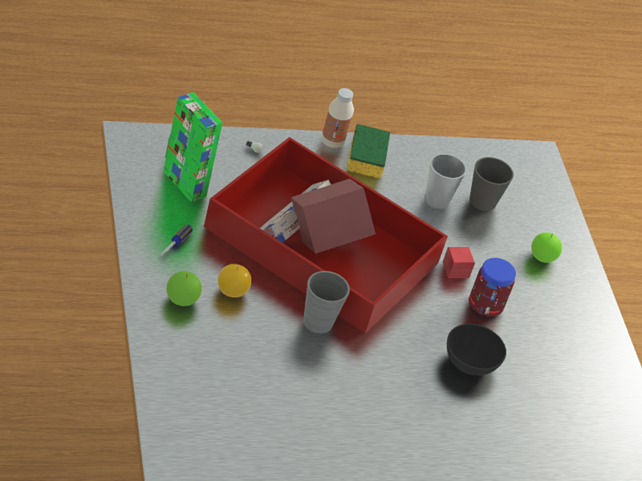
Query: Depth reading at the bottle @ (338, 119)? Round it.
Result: 3.5m
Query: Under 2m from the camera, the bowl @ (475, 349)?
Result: No
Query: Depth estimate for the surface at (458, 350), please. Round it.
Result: 3.2m
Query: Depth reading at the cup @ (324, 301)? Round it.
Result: 3.1m
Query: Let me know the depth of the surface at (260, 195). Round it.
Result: 3.4m
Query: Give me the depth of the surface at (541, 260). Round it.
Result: 3.4m
